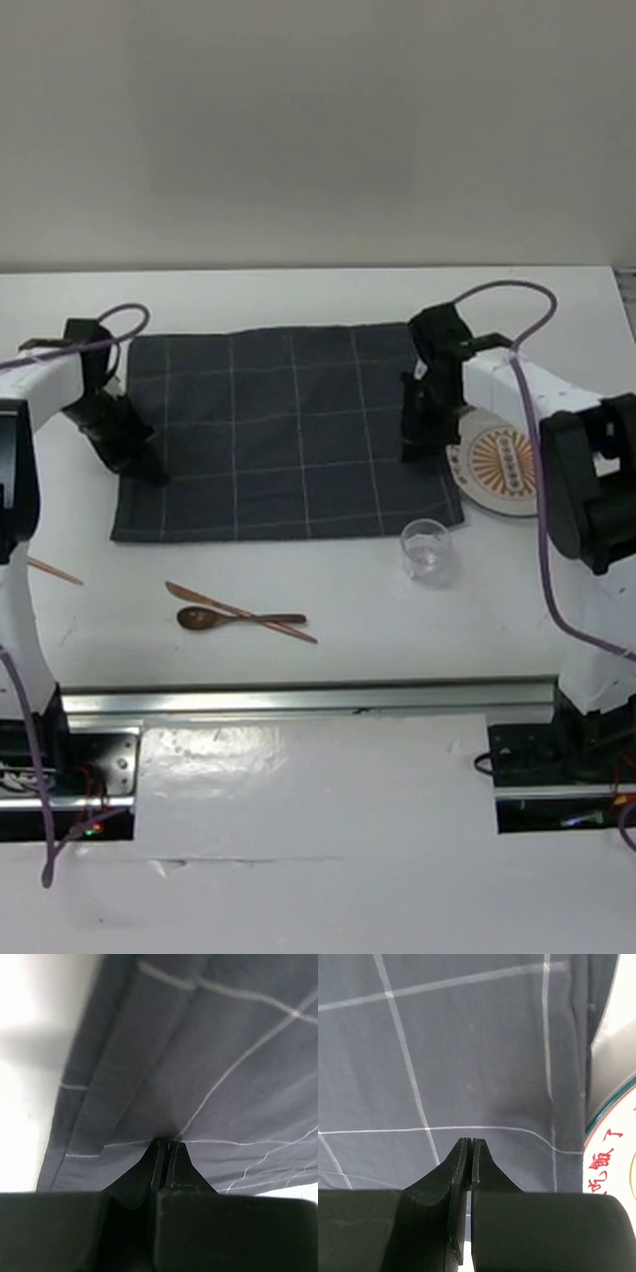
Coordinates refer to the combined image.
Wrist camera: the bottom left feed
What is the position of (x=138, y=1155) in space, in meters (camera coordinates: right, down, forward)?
(-0.011, 0.023, 0.147)

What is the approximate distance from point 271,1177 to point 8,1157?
227 mm

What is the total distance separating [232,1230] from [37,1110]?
90 mm

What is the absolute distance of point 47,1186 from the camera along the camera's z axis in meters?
0.150

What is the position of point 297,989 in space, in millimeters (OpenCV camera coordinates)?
(46, -41, 86)

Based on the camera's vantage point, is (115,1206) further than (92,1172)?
No

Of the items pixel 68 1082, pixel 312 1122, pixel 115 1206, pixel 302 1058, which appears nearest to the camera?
pixel 115 1206

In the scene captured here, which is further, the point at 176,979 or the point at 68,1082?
the point at 68,1082

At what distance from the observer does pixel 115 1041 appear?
3.24 inches

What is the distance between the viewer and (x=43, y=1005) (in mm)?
71

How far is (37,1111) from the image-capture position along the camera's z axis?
0.335ft

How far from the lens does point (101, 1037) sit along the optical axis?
81 mm

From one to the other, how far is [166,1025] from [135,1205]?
5.2 centimetres

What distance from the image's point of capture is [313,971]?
0.267ft

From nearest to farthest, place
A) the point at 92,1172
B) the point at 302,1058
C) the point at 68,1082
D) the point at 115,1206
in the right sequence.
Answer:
the point at 115,1206 → the point at 68,1082 → the point at 302,1058 → the point at 92,1172

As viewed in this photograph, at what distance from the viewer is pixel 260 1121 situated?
0.502 feet

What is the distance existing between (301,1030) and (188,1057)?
4.8cm

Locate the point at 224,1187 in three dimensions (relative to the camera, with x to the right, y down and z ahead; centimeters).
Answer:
(5.9, 6.6, 23.7)

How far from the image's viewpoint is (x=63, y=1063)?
0.086 metres

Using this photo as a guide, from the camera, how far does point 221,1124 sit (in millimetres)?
145

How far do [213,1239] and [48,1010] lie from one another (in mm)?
68

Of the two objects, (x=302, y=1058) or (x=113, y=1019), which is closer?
(x=113, y=1019)

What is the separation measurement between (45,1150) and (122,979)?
0.085m
